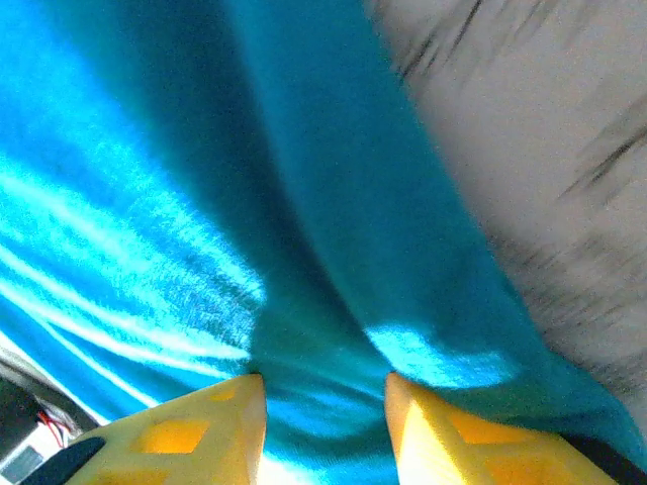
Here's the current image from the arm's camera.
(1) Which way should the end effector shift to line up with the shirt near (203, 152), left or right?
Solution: left
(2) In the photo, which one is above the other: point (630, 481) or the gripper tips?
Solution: the gripper tips
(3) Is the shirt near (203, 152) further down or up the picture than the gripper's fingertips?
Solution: up
